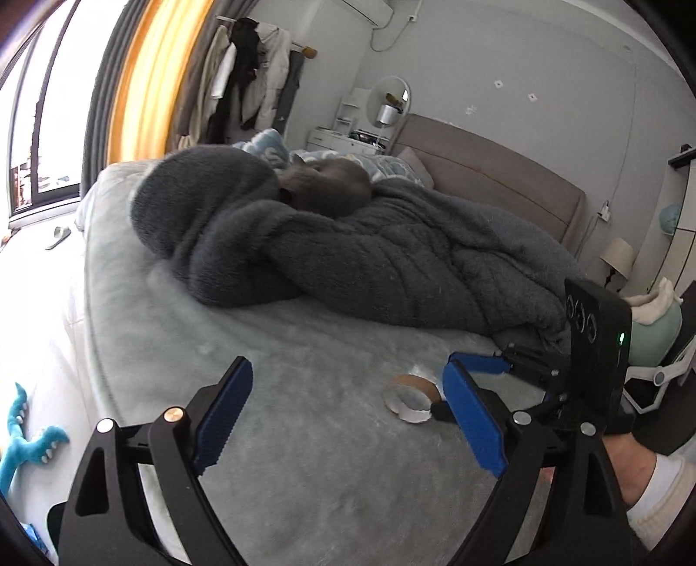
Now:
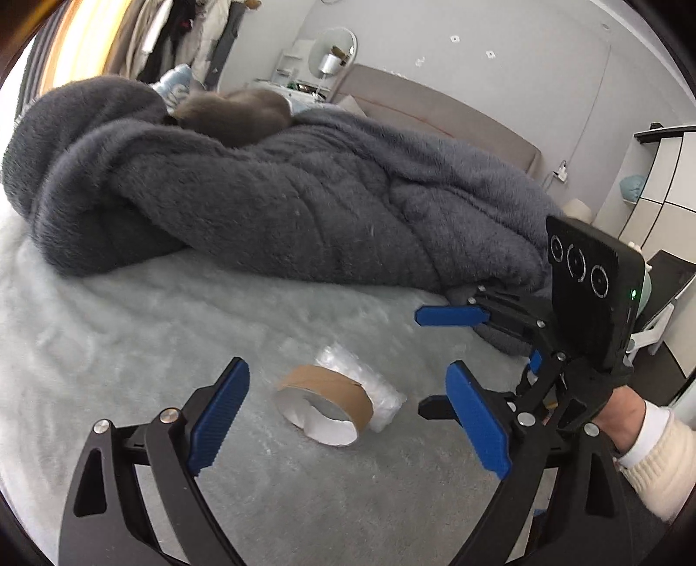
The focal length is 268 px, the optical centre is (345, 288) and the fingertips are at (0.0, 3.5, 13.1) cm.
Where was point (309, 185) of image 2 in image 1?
[396, 255]
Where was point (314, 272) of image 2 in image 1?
[399, 318]
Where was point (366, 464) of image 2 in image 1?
[434, 437]
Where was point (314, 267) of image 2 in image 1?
[400, 315]
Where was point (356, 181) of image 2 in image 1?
[428, 250]
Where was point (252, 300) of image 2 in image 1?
[358, 335]
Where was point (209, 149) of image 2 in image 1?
[329, 227]
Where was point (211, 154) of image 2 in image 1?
[331, 231]
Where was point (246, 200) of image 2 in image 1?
[358, 267]
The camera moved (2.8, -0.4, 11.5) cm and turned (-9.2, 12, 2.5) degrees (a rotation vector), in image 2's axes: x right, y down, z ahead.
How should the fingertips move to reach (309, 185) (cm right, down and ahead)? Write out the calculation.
In image 1: (396, 255)
Lens distortion: too large to triangulate
Depth ≈ 26.4 cm
Right of the camera ≈ -3.9 cm
Down from the camera ≈ -10.8 cm
From the fingertips = (right, down, depth) - fingertips = (-3.9, -10.8, 26.4) - (0.0, 3.5, 13.1) = (-3.9, -14.3, 13.3) cm
Between the fingers? no
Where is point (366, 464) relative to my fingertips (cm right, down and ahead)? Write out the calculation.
In image 1: (434, 437)
Lens distortion: significant, but it mostly cancels in the depth
With the camera's turn undone = (434, 437) rotated by (9.2, -12, -2.5) degrees = (376, 377)
Parallax in y = 377 - 464 = -87 px
Pixels from centre = 377 - 288 = 89 px
Depth = (focal length * move down - pixels from centre * move ahead) / parallax = (268 * (-0.4) - 89 * 11.5) / (-87) = (-107.2 - 1023.5) / (-87) = -1130.7 / (-87) = 13.0 cm
Right of the camera ≈ 1.2 cm
Down from the camera ≈ 10.1 cm
From the fingertips = (right, down, depth) - fingertips = (1.2, 10.1, 13.0) - (0.0, 3.5, 13.1) = (1.2, 6.6, -0.1) cm
Between the fingers? no
